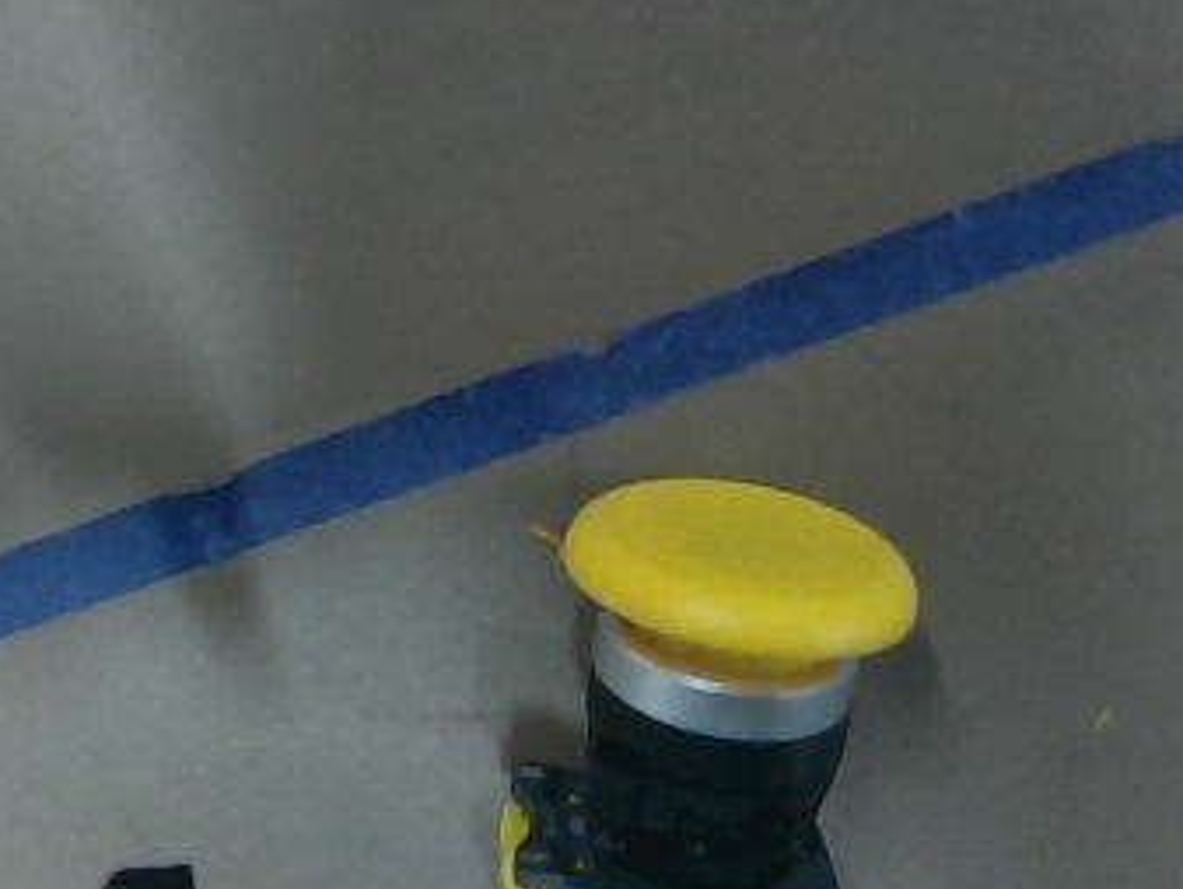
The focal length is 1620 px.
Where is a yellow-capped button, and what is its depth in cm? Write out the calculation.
Position in the image: (750, 572)
Edges: (576, 519), (908, 629)
Span in the image = √((908 − 576)² + (629 − 519)²) = 350 px
Real span ≈ 3.5 cm
Depth = focal length × real span / span in the image = 1620 × 3.5 / 350 = 16.2 cm
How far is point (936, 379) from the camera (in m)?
0.19
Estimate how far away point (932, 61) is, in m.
0.19
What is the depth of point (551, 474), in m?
0.19
